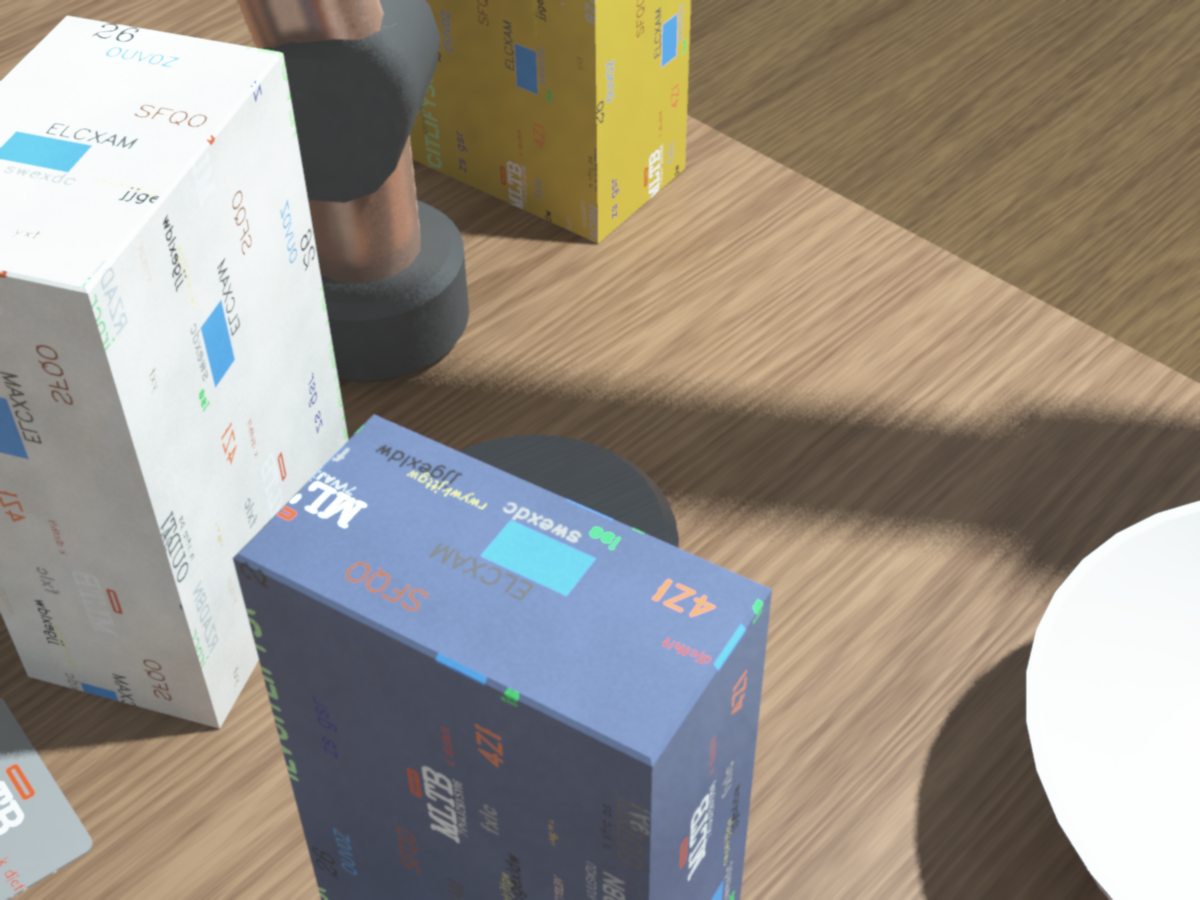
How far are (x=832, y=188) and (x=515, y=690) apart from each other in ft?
5.394

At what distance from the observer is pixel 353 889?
34.1 cm

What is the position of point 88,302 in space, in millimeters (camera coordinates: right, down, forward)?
(-109, -31, 350)

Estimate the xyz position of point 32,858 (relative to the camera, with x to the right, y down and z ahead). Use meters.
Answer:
(-0.150, 0.108, 0.434)

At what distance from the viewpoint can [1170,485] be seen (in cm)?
52.5

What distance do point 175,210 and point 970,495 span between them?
0.269 m

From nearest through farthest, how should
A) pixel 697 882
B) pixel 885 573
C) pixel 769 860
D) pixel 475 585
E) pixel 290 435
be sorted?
pixel 475 585
pixel 697 882
pixel 769 860
pixel 290 435
pixel 885 573

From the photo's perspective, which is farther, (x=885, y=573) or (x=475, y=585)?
(x=885, y=573)

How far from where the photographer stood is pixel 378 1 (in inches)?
19.51

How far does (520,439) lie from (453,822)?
8.29 inches

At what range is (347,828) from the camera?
12.68 inches

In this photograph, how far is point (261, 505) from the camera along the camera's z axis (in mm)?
458

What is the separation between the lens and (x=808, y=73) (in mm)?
2003

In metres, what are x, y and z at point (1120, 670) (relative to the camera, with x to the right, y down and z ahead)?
(0.142, 0.060, 0.450)

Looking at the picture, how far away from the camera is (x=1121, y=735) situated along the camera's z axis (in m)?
0.444

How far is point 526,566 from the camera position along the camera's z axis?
0.271m

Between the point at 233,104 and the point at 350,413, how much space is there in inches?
6.75

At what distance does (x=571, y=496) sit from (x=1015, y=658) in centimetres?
13.7

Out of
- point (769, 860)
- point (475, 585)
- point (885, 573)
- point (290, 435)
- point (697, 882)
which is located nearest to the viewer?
point (475, 585)

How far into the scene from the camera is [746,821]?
0.317 m

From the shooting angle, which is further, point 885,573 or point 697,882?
point 885,573

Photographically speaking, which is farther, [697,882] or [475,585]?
[697,882]

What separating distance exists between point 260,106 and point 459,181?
23.7cm
